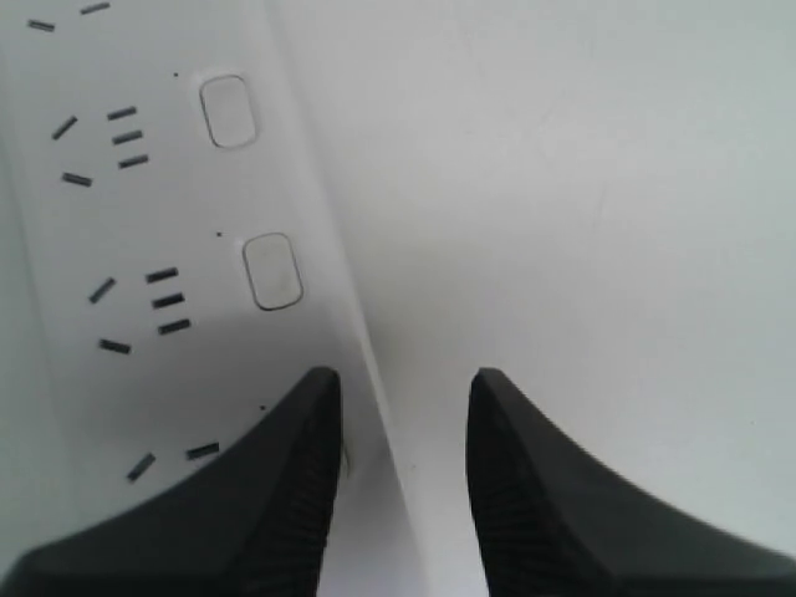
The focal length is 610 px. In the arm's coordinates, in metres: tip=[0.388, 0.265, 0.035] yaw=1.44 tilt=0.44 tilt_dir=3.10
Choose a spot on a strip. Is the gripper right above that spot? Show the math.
Strip: pixel (97, 292)
Where the gripper would land: (406, 412)
Error right in the image ~ -0.073 m
Error up in the image ~ 0.030 m
Image right, in the arm's axes = (cos(yaw), sin(yaw)) = (cos(1.44), sin(1.44)) = (0.130, 0.991)
Image up, in the arm's axes = (-sin(yaw), cos(yaw)) = (-0.991, 0.130)
Move = error right * image right + error up * image up = -0.073 * (0.130, 0.991) + 0.030 * (-0.991, 0.130) = (-0.039, -0.068) m
Target = tip + move = (0.388, 0.265) + (-0.039, -0.068) = (0.349, 0.197) m
Distance to move = sqrt((-0.039)**2 + (-0.068)**2) = 0.078 m
Lined up (within 0.02 m)? 0.078 >= 0.02, so no
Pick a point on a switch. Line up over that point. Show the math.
Switch: pixel (269, 258)
Where the gripper would land: (406, 412)
Error right in the image ~ -0.034 m
Error up in the image ~ 0.039 m
Image right, in the arm's axes = (cos(yaw), sin(yaw)) = (cos(1.44), sin(1.44)) = (0.130, 0.991)
Image up, in the arm's axes = (-sin(yaw), cos(yaw)) = (-0.991, 0.130)
Move = error right * image right + error up * image up = -0.034 * (0.130, 0.991) + 0.039 * (-0.991, 0.130) = (-0.043, -0.029) m
Target = tip + move = (0.388, 0.265) + (-0.043, -0.029) = (0.345, 0.236) m
Distance to move = sqrt((-0.043)**2 + (-0.029)**2) = 0.052 m
Lined up to begin with (within 0.02 m)? 0.052 >= 0.02, so no
